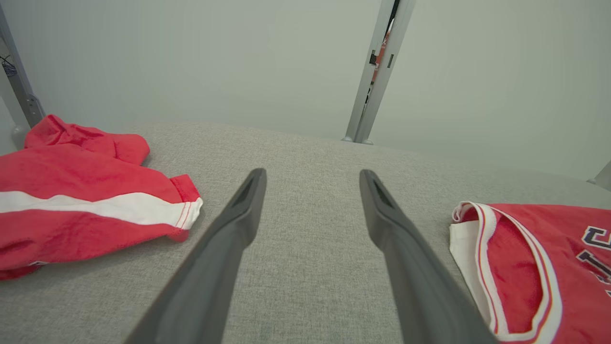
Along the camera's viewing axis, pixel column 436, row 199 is 31.1 centimetres out.
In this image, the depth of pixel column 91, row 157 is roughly 23.2 centimetres.
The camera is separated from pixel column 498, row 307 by 18.7 centimetres.
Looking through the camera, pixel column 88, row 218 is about 17.4 centimetres away.
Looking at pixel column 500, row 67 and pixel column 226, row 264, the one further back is pixel column 500, row 67.
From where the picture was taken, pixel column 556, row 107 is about 69.5 centimetres away.
